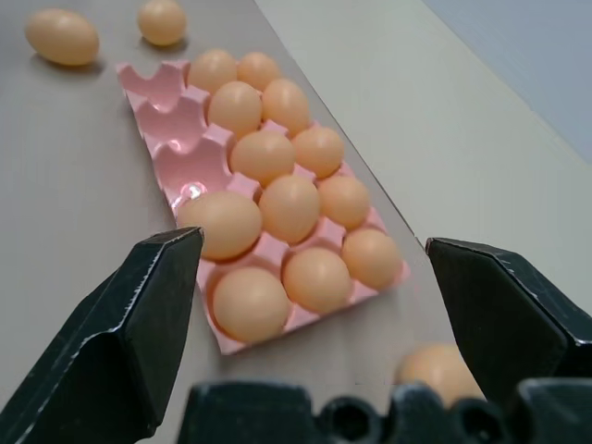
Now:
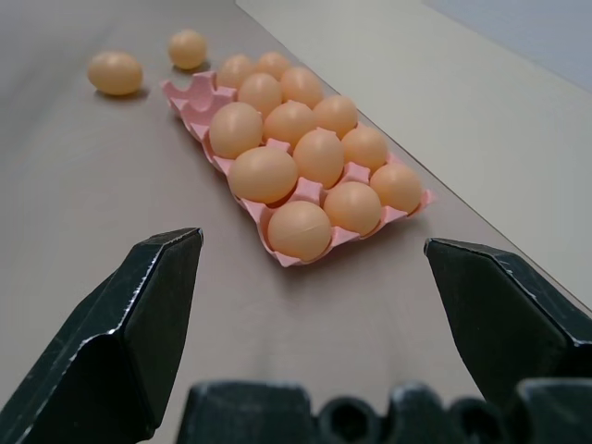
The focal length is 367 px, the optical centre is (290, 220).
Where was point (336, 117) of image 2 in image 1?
[319, 155]
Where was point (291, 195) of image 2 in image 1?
[249, 254]
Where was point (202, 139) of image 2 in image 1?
[153, 158]
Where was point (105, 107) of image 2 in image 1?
[44, 80]
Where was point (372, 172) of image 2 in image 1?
[347, 234]
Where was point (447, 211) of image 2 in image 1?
[417, 281]
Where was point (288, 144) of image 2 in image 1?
[257, 184]
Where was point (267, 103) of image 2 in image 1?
[243, 120]
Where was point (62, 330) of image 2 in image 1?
on the gripper
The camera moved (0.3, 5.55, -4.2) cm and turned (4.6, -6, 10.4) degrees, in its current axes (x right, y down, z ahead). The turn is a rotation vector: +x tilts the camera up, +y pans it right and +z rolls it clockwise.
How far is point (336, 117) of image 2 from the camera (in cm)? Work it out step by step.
Match in image 1: (319, 155)
Lens distortion: small
Without the rotation = (319, 155) rotated by (-4.6, 6, -10.4) degrees = (348, 177)
Disparity in y = 177 - 117 = 60 px
Pixels from centre = 177 - 220 = -43 px
Depth = (focal length · move down - pixels from centre · move ahead) / disparity = (367 · 5.55 - (-43) · (-4.2)) / 60 = (2036.85 - 180.6) / 60 = 1856.25 / 60 = 30.9 cm
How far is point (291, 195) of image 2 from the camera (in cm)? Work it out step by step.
Match in image 1: (249, 254)
Lens distortion: small
Without the rotation = (249, 254) rotated by (-4.6, 6, -10.4) degrees = (297, 287)
Disparity in y = 287 - 195 = 92 px
Pixels from centre = 287 - 220 = 67 px
Depth = (focal length · move down - pixels from centre · move ahead) / disparity = (367 · 5.55 - 67 · (-4.2)) / 92 = (2036.85 - (-281.4)) / 92 = 2318.25 / 92 = 25.2 cm
